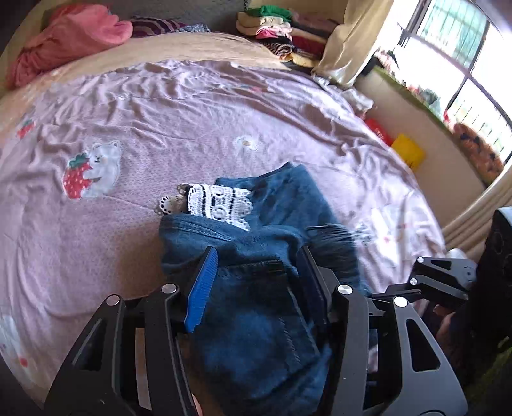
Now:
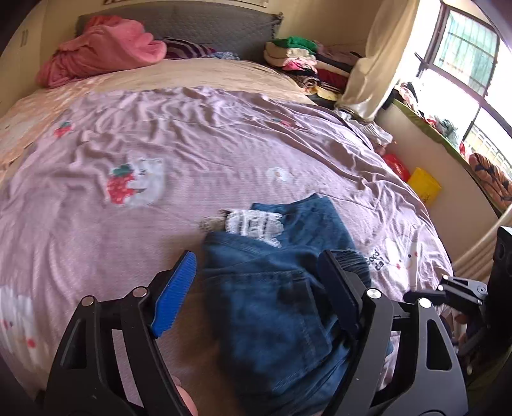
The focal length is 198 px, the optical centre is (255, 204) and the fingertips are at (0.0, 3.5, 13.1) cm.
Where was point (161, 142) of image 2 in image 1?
[118, 123]
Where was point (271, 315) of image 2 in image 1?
[245, 317]
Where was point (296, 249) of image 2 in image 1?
[268, 230]
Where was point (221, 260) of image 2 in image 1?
[182, 251]
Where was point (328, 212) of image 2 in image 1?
[304, 183]
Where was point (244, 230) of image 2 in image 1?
[207, 210]
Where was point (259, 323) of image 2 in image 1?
[231, 326]
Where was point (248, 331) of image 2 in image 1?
[220, 336]
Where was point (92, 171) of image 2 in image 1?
[49, 167]
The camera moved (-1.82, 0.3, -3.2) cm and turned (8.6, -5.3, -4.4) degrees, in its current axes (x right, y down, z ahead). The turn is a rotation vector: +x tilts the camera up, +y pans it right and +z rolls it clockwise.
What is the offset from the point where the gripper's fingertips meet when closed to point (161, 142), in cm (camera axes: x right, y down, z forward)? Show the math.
In image 1: (118, 123)
Lens distortion: too large to triangulate
Depth ≈ 29.2 cm
Right of the camera ≈ -15.6 cm
Down from the camera ≈ -10.3 cm
From the fingertips = (right, down, depth) − fingertips = (-15.6, -10.3, 29.2) − (0.0, 3.5, 13.1) = (-15.6, -13.8, 16.1) cm
Would the fingertips close on that exact spot? no
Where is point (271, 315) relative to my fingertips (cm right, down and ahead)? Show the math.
In image 1: (245, 317)
Lens distortion: large, but it mostly cancels out here
With the camera's turn undone = (245, 317) rotated by (-8.6, 5.3, 4.4) degrees = (252, 360)
Disparity in y = 360 − 315 = 45 px
Pixels from centre = 360 − 204 = 156 px
Depth = (focal length × move down − pixels from centre × move ahead) / disparity = (198 × 0.3 − 156 × (-3.2)) / 45 = (59.4 − (-499.2)) / 45 = 558.6 / 45 = 12.4 cm
Right of the camera ≈ 1.2 cm
Down from the camera ≈ 7.9 cm
From the fingertips = (right, down, depth) − fingertips = (1.2, 7.9, 12.4) − (0.0, 3.5, 13.1) = (1.2, 4.4, -0.7) cm
Would the fingertips close on that exact spot? no
